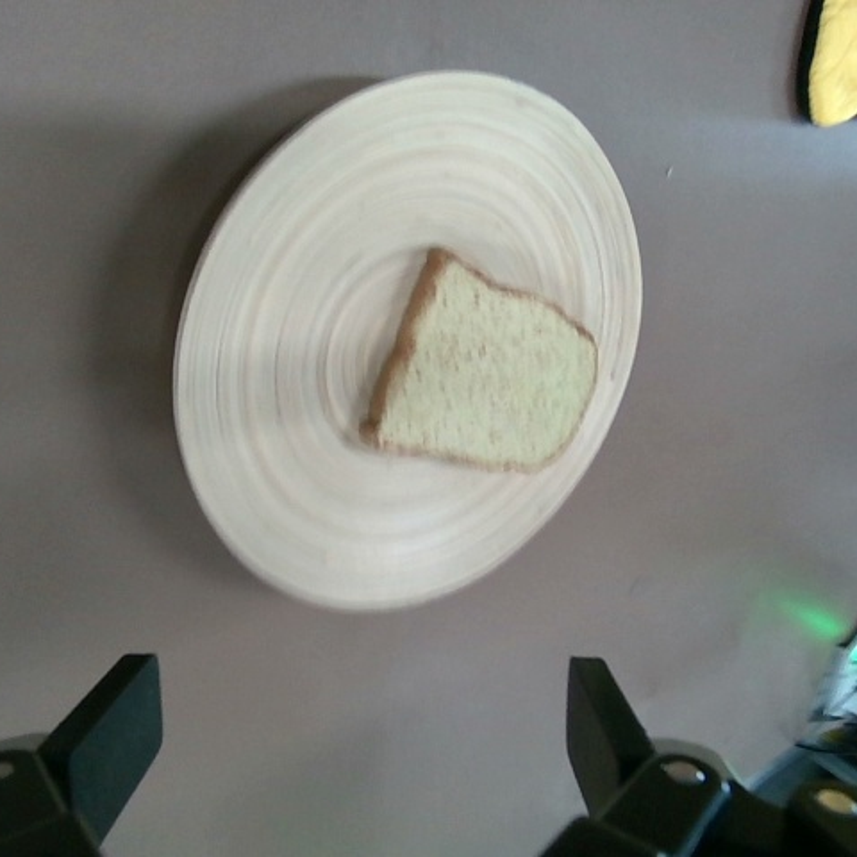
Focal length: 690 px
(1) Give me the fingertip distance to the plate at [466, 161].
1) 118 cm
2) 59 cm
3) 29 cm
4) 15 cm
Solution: 3
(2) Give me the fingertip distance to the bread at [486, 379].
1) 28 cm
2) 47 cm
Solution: 1
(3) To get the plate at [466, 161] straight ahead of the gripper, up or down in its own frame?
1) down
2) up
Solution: 2
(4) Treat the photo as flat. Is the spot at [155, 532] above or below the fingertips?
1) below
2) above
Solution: 2
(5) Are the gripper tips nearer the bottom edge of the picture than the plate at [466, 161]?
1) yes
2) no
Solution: 1
